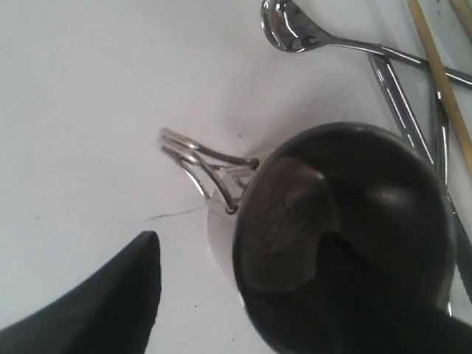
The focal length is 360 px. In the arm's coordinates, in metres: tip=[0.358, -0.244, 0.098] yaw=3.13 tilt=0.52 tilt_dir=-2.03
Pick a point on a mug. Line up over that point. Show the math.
Mug: at (354, 192)
Where the gripper would land: (206, 237)
Gap right in the image ≈ 0.067 m
Gap up in the image ≈ 0.024 m
Image right, in the arm's axes = (cos(yaw), sin(yaw)) = (cos(3.13), sin(3.13)) = (-1.000, 0.012)
Image up, in the arm's axes = (-sin(yaw), cos(yaw)) = (-0.012, -1.000)
Move = gap right * image right + gap up * image up = 0.067 * (-1.000, 0.012) + 0.024 * (-0.012, -1.000) = (-0.067, -0.023) m
New position = tip + move = (0.358, -0.244) + (-0.067, -0.023) = (0.291, -0.267) m
Length of the move = sqrt((-0.067)^2 + (-0.023)^2) = 0.071 m
Lined up to begin with (within 0.02 m)? 0.071 >= 0.02, so no
